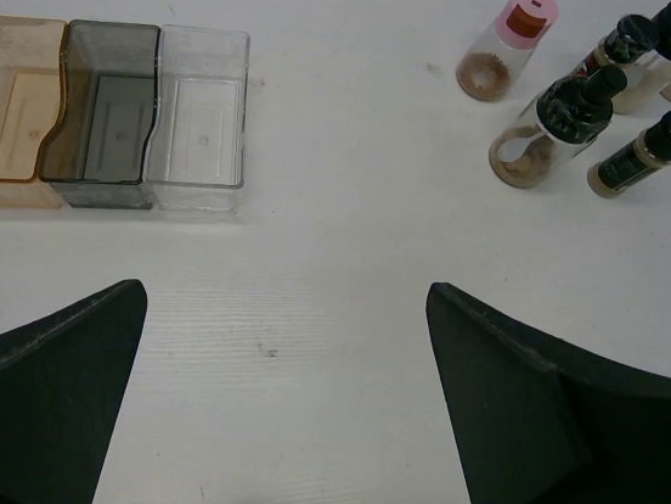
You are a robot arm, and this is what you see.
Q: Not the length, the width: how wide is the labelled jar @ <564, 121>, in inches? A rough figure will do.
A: 2 inches.
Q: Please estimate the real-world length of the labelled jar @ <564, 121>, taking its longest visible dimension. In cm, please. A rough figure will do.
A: 14 centimetres.
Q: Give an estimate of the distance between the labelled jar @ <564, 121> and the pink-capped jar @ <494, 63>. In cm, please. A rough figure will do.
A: 12 centimetres.
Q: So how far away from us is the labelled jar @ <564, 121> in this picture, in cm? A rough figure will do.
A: 39 centimetres.
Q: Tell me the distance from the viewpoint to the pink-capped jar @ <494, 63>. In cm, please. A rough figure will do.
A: 48 centimetres.
